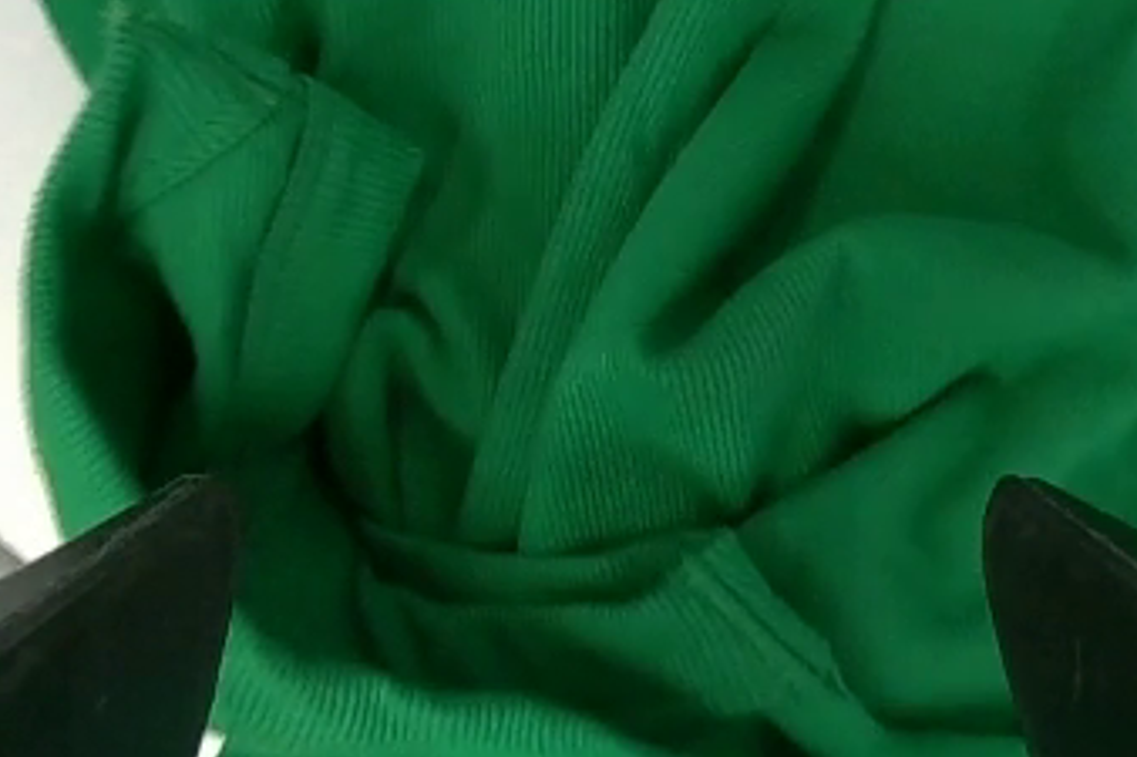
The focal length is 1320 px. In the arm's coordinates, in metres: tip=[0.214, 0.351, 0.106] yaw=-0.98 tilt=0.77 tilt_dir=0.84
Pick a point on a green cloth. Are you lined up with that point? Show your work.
Green cloth: pixel (755, 38)
Spot straight below the gripper: (697, 419)
Offset right in the picture ≈ 0.005 m
Offset up in the picture ≈ 0.059 m
Picture right, in the arm's axes = (cos(yaw), sin(yaw)) = (cos(-0.98), sin(-0.98)) = (0.557, -0.830)
Picture up, in the arm's axes = (-sin(yaw), cos(yaw)) = (0.830, 0.557)
Move = offset right * picture right + offset up * picture up = 0.005 * (0.557, -0.830) + 0.059 * (0.830, 0.557) = (0.052, 0.029) m
New position = tip + move = (0.214, 0.351) + (0.052, 0.029) = (0.266, 0.380) m
Length of the move = sqrt(0.052^2 + 0.029^2) = 0.060 m
Lined up (within 0.02 m)? 0.060 >= 0.02, so no
